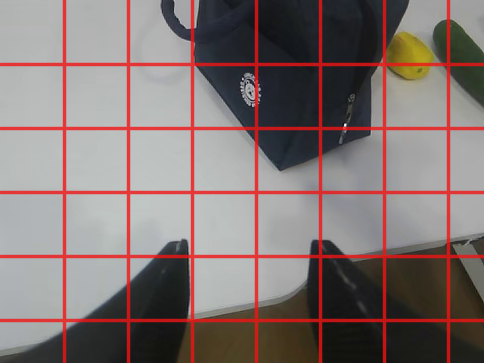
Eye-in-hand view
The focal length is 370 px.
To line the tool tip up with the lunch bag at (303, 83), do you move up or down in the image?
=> Needs to go up.
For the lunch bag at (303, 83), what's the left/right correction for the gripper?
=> That's 1.5 inches to the right.
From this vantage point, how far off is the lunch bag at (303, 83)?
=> It's about 10.5 inches away.
